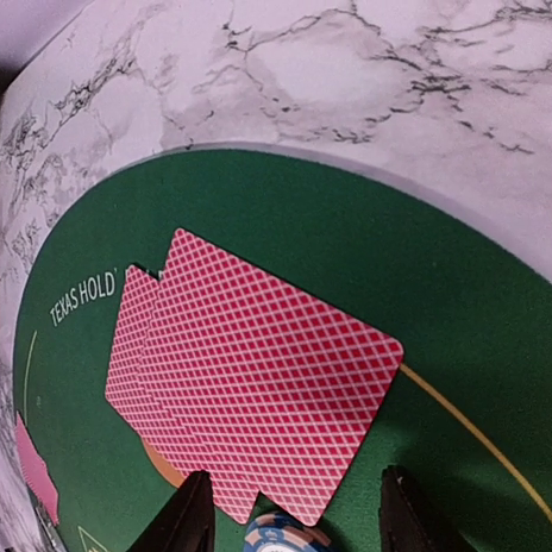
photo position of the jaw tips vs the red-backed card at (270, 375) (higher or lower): lower
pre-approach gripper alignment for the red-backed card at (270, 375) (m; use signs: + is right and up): (-0.008, +0.013)
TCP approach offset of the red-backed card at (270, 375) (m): 0.031
